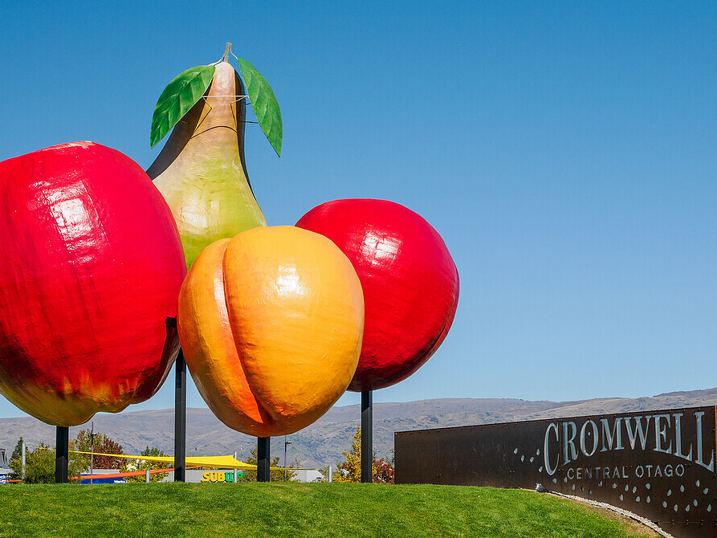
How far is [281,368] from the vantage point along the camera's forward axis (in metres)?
15.8

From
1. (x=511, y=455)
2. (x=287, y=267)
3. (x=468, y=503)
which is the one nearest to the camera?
(x=287, y=267)

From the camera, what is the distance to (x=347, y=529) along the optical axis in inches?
682

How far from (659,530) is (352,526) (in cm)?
660

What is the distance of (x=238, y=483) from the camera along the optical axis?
19573 mm

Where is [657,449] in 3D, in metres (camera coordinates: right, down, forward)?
(6.37, 3.83, 20.04)

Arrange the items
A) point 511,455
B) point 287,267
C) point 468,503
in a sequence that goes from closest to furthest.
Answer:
point 287,267 < point 468,503 < point 511,455

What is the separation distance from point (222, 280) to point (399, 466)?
14369 millimetres

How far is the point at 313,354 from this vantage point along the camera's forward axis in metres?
15.9

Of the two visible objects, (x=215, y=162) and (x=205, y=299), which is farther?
(x=215, y=162)

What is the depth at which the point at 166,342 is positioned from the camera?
17.5 metres

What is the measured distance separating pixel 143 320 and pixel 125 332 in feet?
1.28

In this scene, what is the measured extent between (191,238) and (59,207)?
3755mm

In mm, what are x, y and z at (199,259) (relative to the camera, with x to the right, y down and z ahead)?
(-2845, -165, 16761)

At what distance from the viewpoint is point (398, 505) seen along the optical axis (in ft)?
62.5

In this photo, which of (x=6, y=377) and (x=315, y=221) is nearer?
(x=6, y=377)

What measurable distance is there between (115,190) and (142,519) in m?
5.84

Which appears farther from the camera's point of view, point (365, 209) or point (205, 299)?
point (365, 209)

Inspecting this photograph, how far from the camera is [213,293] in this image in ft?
52.8

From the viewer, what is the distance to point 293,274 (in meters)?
15.8

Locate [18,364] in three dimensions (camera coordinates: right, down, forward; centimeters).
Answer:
(-600, 169, 1649)

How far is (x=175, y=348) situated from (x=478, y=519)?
22.8 feet

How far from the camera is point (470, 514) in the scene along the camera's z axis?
19134 millimetres
